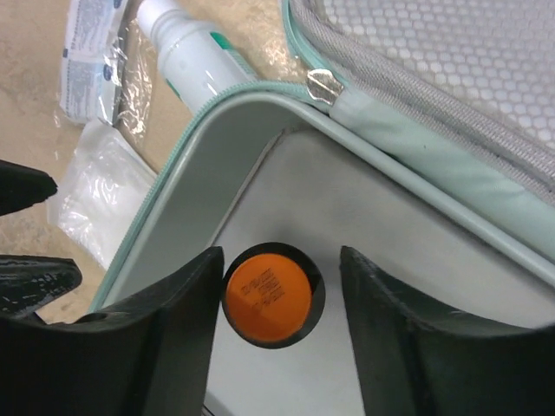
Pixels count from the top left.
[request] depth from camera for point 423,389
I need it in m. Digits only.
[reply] 0.064
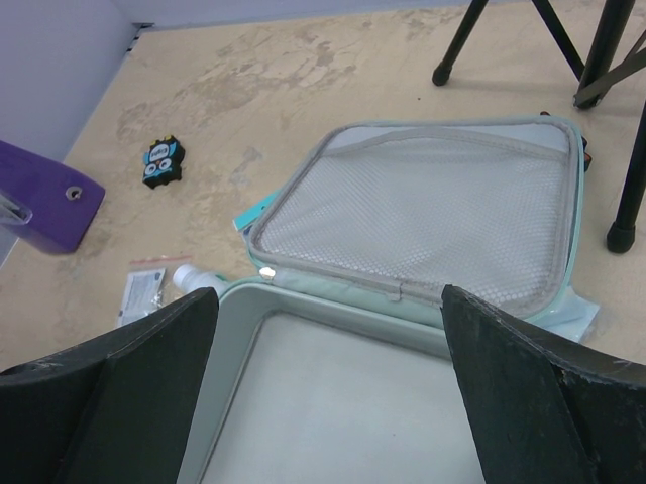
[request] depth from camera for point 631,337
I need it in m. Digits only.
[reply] 0.297
